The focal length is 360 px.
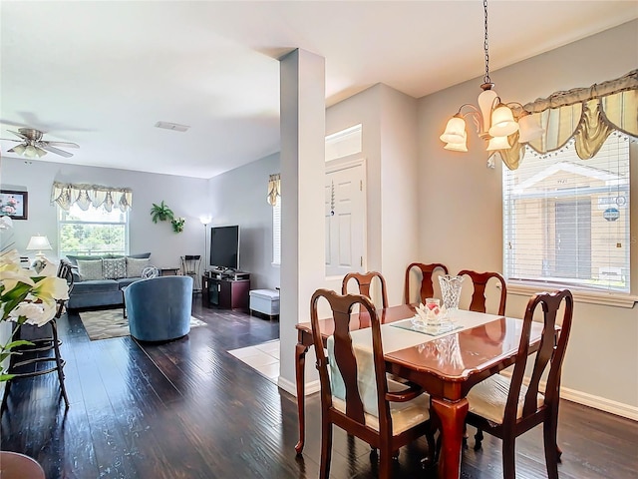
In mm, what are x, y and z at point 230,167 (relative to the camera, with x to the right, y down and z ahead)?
(-1822, -1493, 7375)

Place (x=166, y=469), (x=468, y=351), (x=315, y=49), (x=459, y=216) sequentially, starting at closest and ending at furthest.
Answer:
(x=468, y=351)
(x=166, y=469)
(x=315, y=49)
(x=459, y=216)

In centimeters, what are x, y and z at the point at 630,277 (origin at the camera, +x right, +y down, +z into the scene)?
(220, 27, 252)

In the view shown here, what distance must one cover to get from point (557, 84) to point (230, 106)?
127 inches

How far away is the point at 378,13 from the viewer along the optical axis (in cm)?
248

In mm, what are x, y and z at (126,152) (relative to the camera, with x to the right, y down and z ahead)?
(-3317, -1500, 6141)

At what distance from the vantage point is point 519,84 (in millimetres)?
3113

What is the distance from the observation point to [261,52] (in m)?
3.00

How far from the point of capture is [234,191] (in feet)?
24.6

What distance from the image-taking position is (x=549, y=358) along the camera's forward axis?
1.71 metres

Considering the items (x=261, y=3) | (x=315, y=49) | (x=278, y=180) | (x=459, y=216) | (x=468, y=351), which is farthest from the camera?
(x=278, y=180)

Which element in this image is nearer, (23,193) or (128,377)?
(128,377)

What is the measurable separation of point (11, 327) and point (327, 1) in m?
4.10

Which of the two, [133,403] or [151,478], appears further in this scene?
[133,403]

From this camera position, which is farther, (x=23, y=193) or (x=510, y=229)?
(x=23, y=193)

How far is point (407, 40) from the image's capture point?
281 centimetres

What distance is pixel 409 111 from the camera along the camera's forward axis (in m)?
3.85

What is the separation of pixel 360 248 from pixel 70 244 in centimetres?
623

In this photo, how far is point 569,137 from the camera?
8.96 ft

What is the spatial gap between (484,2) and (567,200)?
1.60 metres

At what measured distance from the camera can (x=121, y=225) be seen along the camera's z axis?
298 inches

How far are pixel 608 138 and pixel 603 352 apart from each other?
159 cm

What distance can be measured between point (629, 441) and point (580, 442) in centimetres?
31
